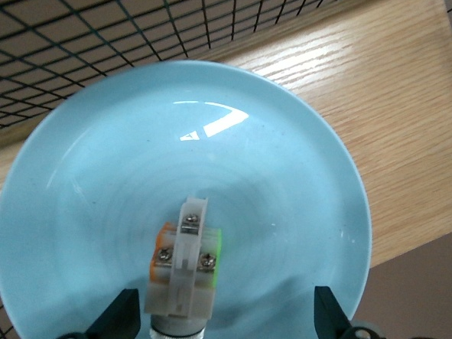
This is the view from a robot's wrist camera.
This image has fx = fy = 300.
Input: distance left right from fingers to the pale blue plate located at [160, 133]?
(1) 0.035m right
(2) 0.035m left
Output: 2
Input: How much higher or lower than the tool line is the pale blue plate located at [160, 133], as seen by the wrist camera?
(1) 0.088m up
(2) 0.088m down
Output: 1
